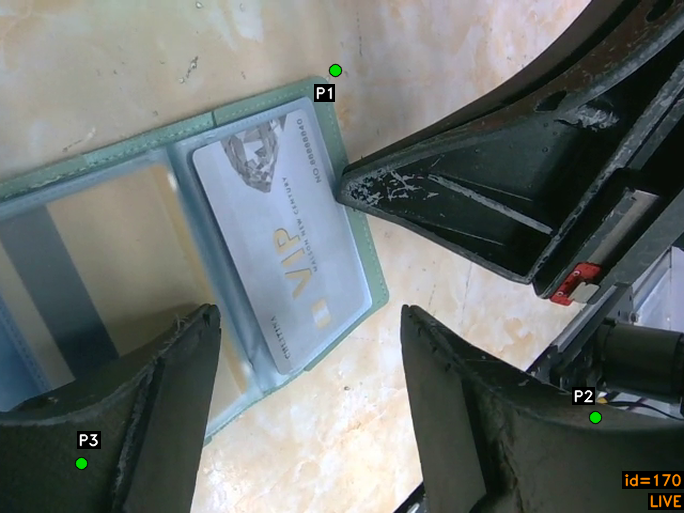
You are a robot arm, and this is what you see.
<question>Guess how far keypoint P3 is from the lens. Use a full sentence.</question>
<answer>The range from the camera to keypoint P3 is 6 cm.</answer>
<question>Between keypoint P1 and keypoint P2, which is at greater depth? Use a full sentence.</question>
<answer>When keypoint P1 and keypoint P2 are compared by camera distance, the farther is keypoint P1.</answer>
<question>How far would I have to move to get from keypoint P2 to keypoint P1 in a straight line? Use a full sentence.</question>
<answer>The straight-line distance between keypoint P2 and keypoint P1 is 17 cm.</answer>
